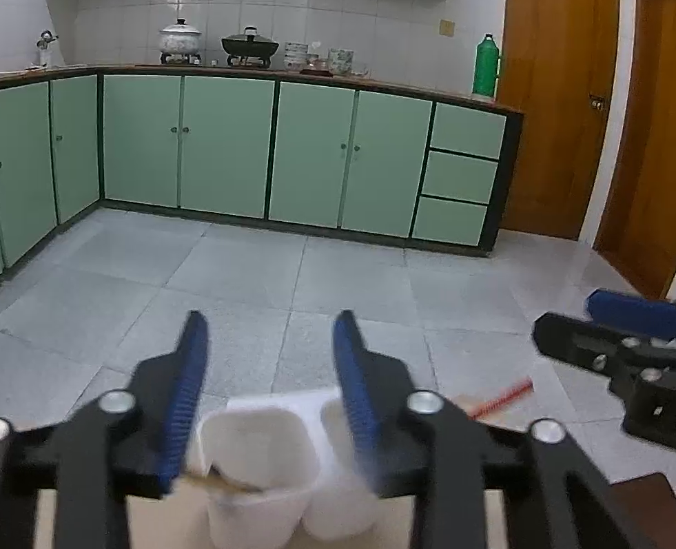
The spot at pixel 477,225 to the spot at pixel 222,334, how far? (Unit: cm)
138.1cm.
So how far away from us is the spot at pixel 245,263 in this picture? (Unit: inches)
69.0in.
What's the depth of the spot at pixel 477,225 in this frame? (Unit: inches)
81.4in.
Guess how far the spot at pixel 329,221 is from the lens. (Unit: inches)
81.7in.
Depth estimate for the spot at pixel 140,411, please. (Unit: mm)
82mm.
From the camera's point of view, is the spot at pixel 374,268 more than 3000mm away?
No.
